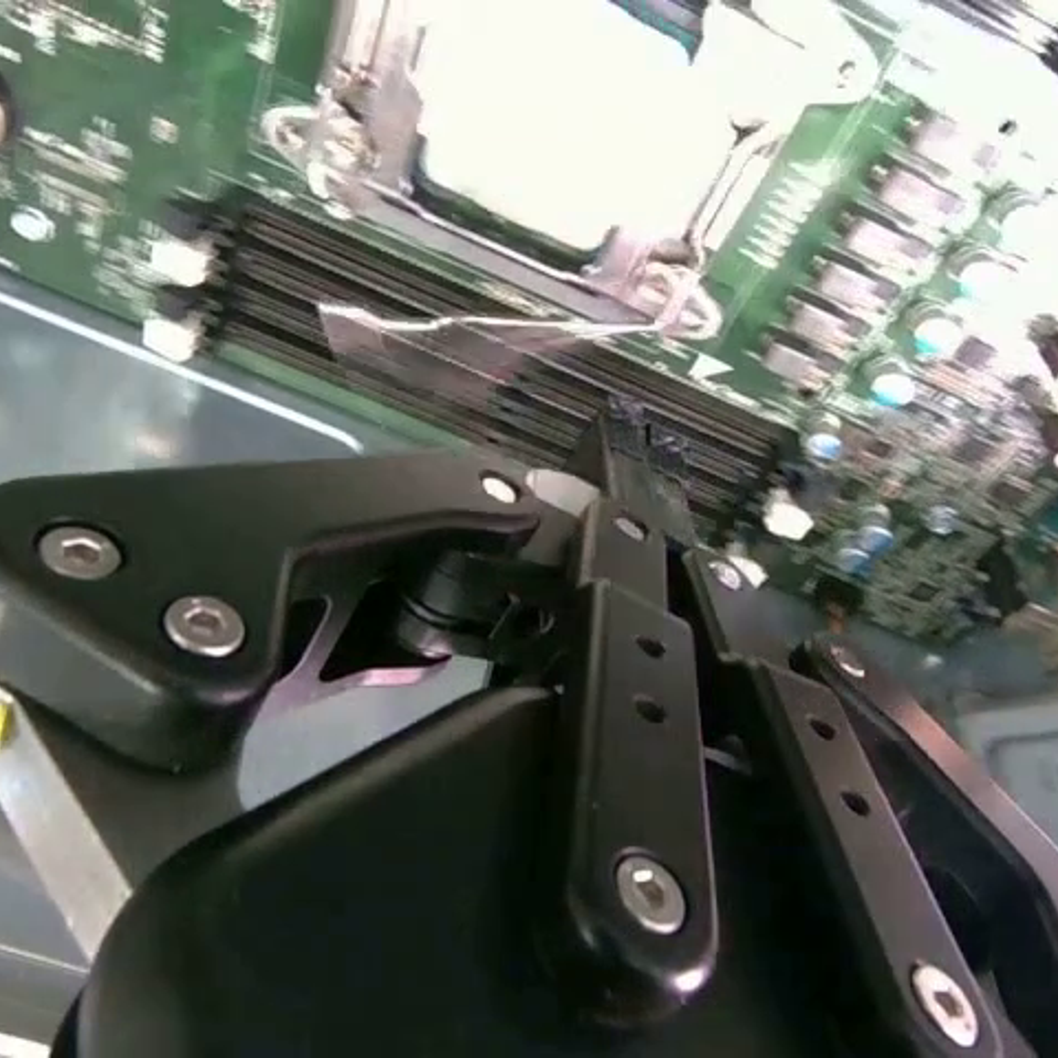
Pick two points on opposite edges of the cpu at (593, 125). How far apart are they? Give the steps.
Physical size ≈ 5.7 cm
Edges: (422, 125), (726, 125)
Size in pixels = 726 − 422 = 304 px
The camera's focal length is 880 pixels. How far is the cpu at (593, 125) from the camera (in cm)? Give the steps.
Depth = focal length × physical size / size in pixels = 880 × 5.7 / 304 = 16.5 cm
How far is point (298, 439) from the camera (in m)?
0.214
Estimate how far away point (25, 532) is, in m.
0.070
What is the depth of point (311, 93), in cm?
17.3
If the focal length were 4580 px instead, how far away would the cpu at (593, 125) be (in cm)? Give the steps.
Depth = focal length × physical size / size in pixels = 4580 × 5.7 / 304 = 85.9 cm
